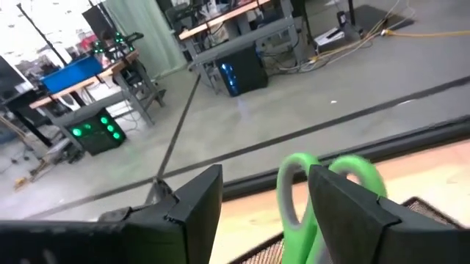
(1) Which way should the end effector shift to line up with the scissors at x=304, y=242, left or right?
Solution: right
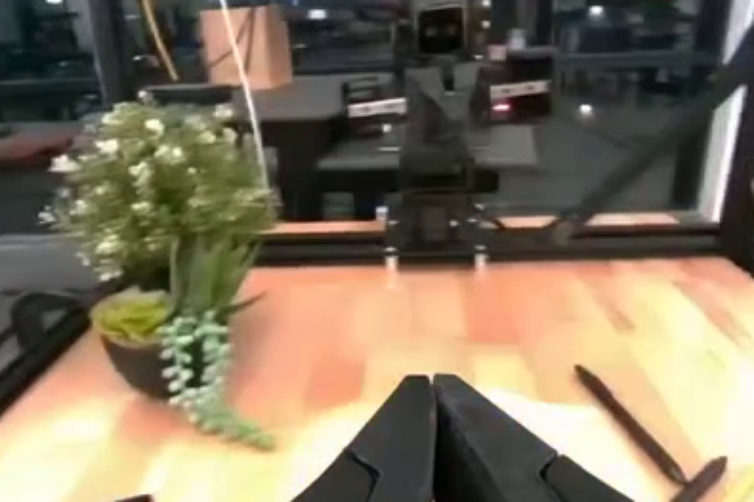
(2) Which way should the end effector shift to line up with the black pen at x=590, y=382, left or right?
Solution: right
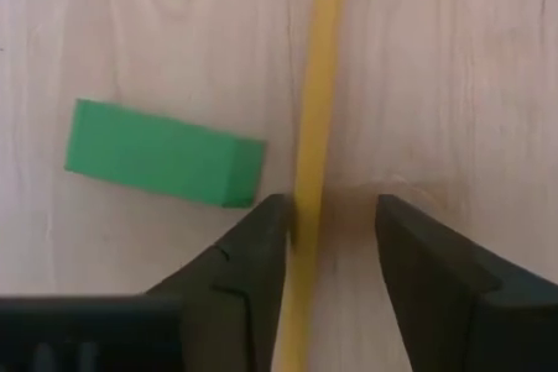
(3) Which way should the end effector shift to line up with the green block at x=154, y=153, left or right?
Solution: left
